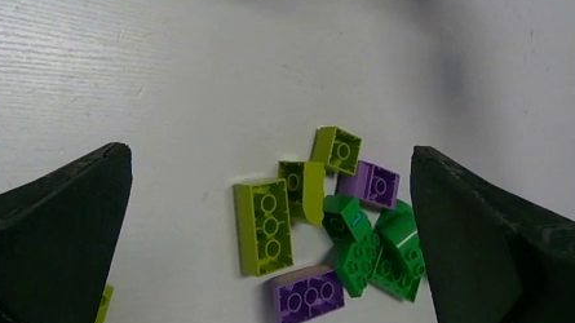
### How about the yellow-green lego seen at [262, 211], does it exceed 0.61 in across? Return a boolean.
True

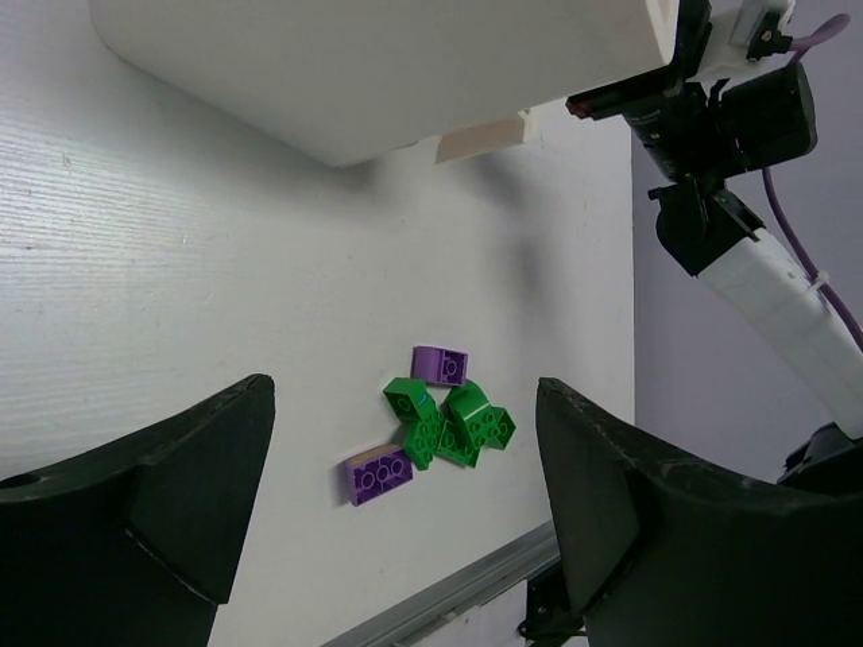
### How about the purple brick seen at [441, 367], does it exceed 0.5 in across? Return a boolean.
True

